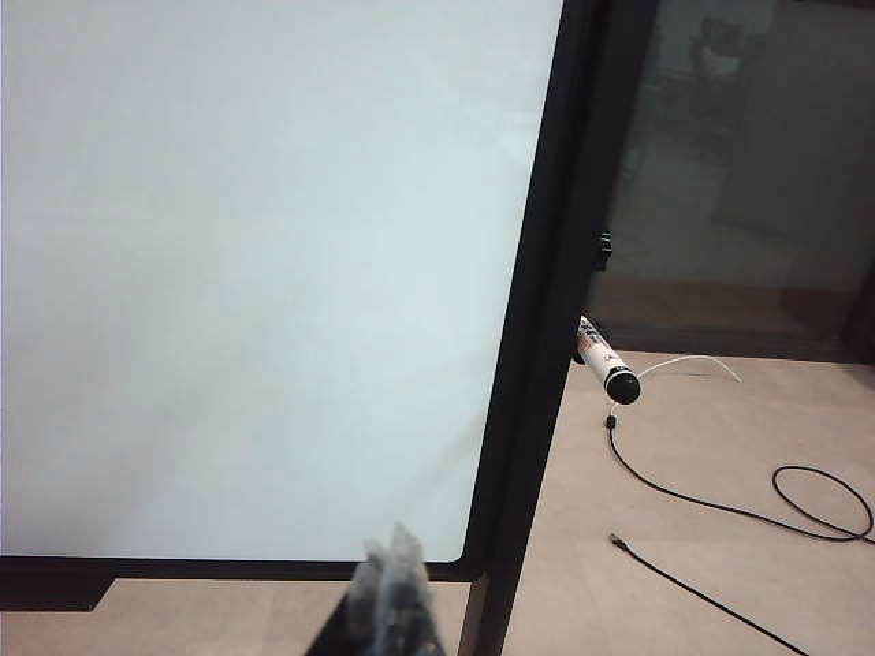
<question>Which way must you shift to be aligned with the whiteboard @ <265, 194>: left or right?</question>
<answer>left</answer>
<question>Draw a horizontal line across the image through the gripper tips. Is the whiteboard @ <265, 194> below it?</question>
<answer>no</answer>
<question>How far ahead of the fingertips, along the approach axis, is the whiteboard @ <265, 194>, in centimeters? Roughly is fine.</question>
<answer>21 centimetres</answer>
